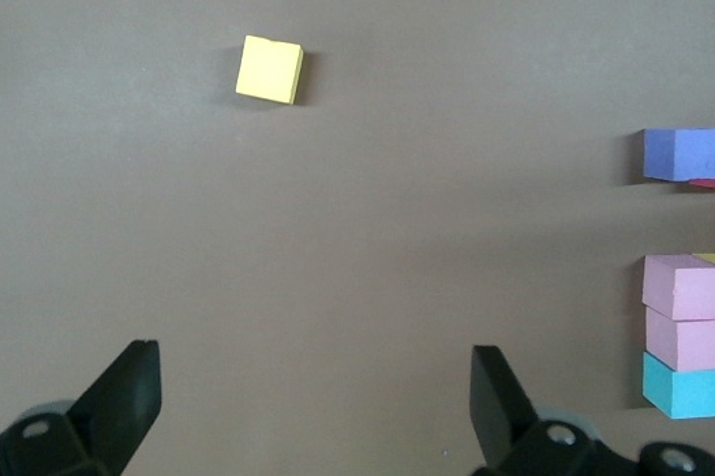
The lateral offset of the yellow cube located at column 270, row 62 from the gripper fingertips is 7.5 centimeters to the left.
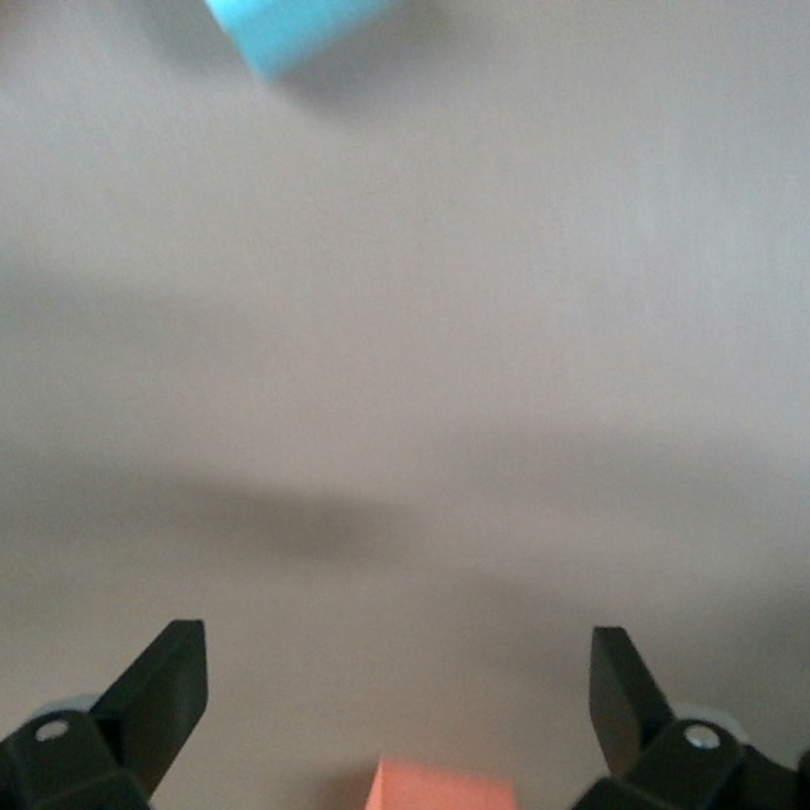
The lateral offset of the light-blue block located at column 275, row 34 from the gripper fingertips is 3.9 centimeters to the left.
